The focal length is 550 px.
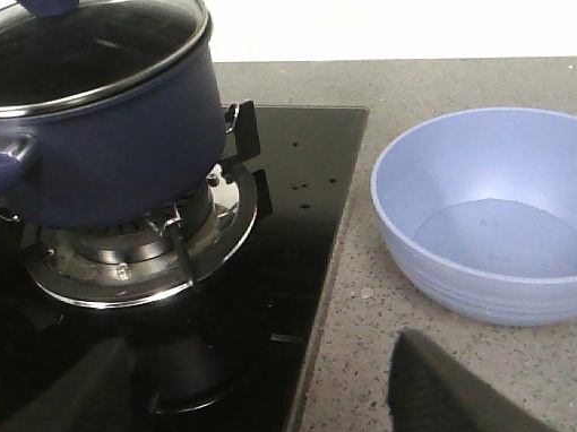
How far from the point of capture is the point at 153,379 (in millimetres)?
314

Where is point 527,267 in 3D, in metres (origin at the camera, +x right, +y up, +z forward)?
(0.145, -0.031, 0.344)

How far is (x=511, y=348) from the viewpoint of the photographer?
312 millimetres

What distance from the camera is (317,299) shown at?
34.7 centimetres

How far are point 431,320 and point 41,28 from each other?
0.290 meters

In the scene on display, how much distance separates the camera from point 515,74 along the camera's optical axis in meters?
0.534

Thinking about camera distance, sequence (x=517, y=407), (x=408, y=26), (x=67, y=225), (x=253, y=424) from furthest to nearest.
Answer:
1. (x=408, y=26)
2. (x=67, y=225)
3. (x=253, y=424)
4. (x=517, y=407)

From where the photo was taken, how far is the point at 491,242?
364 mm

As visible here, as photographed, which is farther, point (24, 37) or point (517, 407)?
point (24, 37)

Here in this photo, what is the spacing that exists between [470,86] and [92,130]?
370 mm

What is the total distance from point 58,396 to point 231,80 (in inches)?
21.33

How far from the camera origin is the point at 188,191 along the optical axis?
34.2cm

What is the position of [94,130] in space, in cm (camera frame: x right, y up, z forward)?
(-10.1, 4.5, 28.6)

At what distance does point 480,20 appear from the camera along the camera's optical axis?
1.813 ft

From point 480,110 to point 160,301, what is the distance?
240 mm

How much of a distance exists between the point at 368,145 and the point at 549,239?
0.171 meters

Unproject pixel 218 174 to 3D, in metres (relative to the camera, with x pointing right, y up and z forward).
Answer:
(-0.057, 0.034, 0.447)

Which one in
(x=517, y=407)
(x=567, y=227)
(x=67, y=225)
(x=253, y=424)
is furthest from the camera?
(x=567, y=227)

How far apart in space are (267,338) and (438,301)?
0.100 m

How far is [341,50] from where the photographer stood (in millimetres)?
601

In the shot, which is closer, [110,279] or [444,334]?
[444,334]

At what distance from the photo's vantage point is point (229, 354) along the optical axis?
1.054 ft

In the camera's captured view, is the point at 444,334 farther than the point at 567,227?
No
